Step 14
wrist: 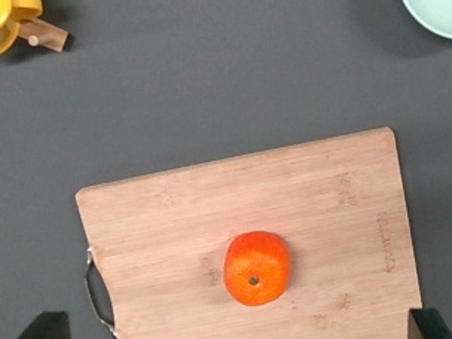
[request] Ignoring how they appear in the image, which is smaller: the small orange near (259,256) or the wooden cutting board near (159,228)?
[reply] the small orange
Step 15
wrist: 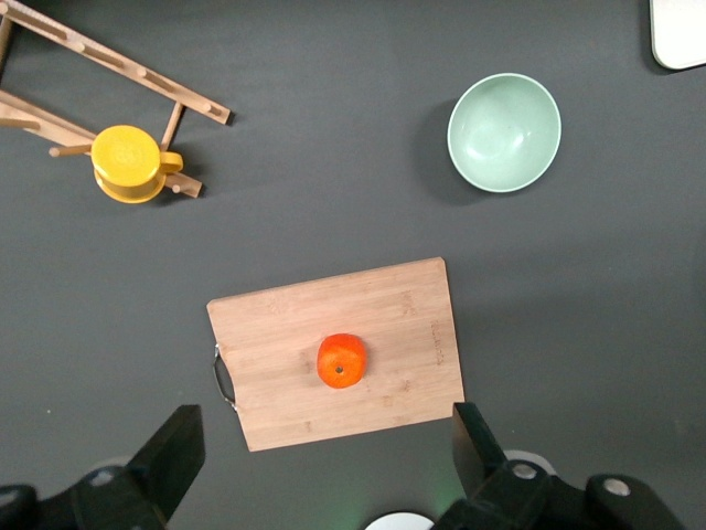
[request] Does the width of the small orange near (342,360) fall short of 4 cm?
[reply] no
